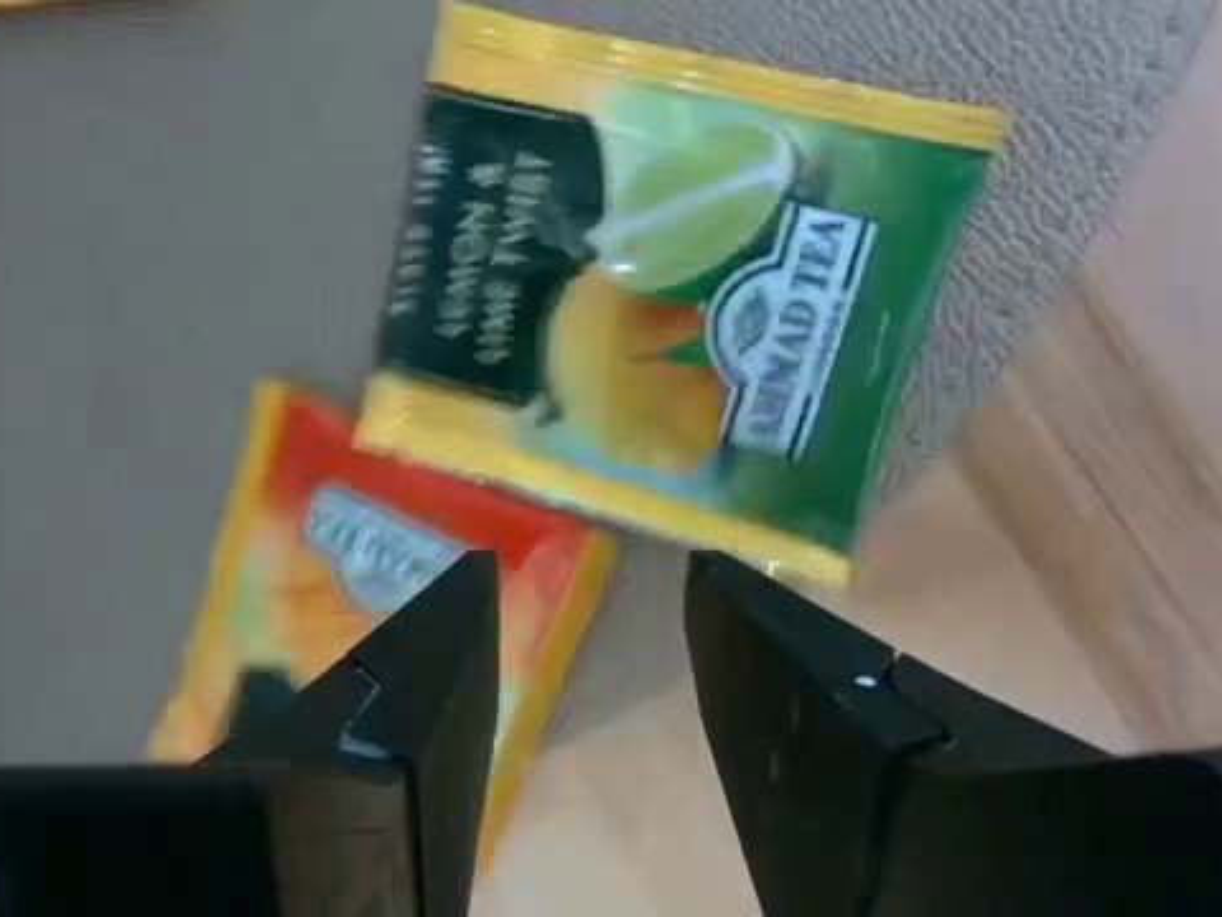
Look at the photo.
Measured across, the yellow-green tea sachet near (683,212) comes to 8cm.
